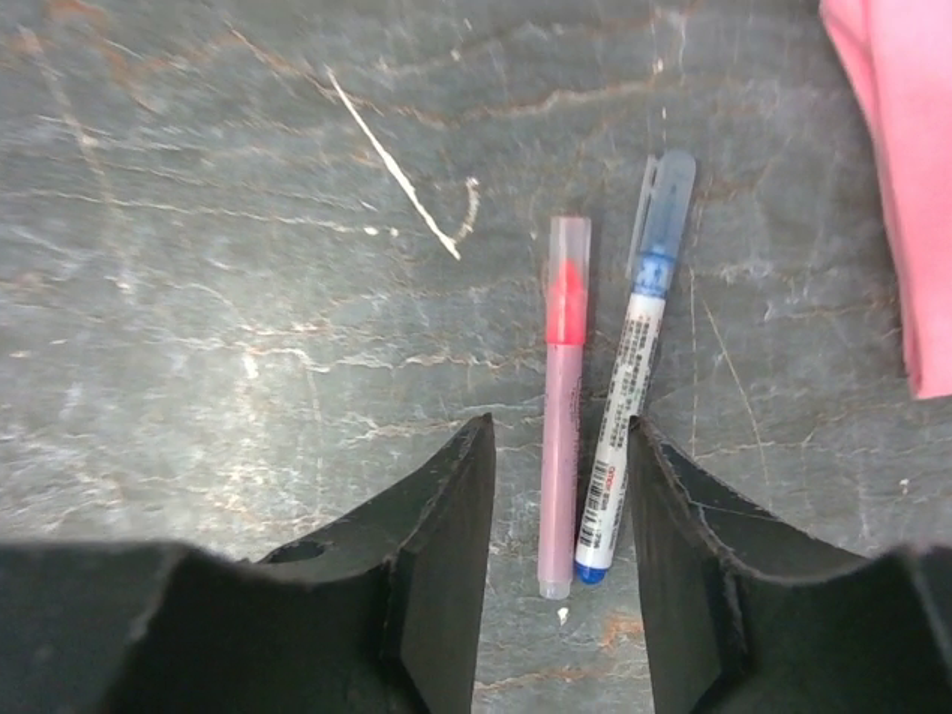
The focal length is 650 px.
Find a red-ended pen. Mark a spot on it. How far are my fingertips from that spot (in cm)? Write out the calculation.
Where the fingertips would meet: pixel (560, 429), depth ≈ 15.0 cm
Red-ended pen: pixel (568, 233), depth ≈ 19.9 cm
Ahead = object depth − fingertip depth = 19.9 − 15.0 = 4.9 cm
Right of the fingertips ≈ 0.2 cm
Down from the fingertips ≈ -5.4 cm
Distance = √(ahead² + right² + down²) = √(4.9² + 0.2² + (-5.4)²) = 7.3 cm
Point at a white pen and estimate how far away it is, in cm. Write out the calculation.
Location: (670, 174)
Opposite edges: (585, 583), (675, 150)
Apparent size = √((675 − 585)² + (583 − 150)²) = 442 px
Physical size ≈ 13.7 cm
Depth = focal length × physical size / apparent size = 650 × 13.7 / 442 = 20.1 cm
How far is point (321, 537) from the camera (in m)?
0.082
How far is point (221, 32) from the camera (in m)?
0.195
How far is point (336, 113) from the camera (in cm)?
19.8
